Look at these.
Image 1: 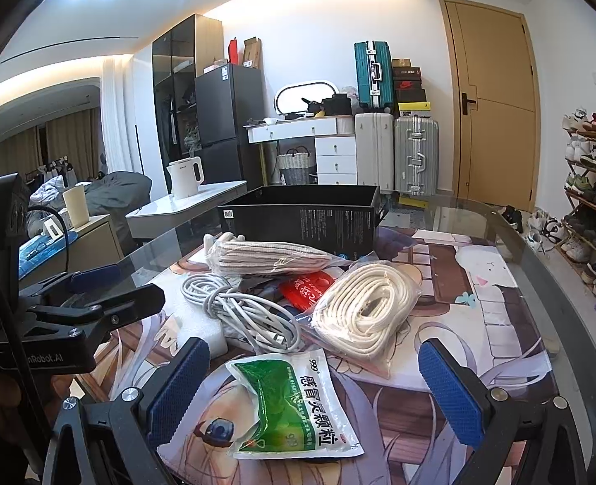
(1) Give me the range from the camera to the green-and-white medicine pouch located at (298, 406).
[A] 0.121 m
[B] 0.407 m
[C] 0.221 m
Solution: A
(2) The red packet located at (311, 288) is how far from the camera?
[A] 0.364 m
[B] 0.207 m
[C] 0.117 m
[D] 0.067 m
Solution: B
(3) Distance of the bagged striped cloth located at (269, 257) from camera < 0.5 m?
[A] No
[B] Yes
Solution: B
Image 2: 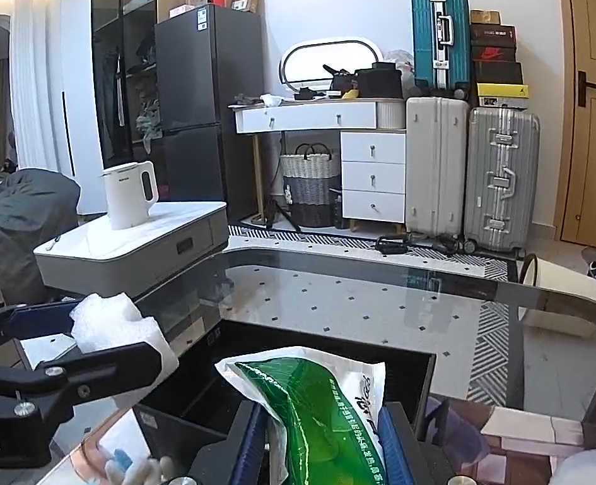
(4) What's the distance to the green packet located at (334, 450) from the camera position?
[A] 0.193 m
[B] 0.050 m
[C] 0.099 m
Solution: C
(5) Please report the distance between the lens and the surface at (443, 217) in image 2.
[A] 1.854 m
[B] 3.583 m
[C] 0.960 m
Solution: A
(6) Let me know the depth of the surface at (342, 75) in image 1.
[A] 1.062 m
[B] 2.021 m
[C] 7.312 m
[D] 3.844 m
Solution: B
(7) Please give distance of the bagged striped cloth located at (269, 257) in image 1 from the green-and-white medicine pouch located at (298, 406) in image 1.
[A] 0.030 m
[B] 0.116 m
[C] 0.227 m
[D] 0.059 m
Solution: B
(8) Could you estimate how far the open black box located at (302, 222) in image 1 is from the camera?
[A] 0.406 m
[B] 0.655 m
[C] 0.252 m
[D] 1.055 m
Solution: C
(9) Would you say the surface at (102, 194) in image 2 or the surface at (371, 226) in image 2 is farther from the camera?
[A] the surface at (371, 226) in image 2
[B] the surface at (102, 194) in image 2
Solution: B
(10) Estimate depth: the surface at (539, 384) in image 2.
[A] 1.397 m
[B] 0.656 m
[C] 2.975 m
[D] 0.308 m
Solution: D
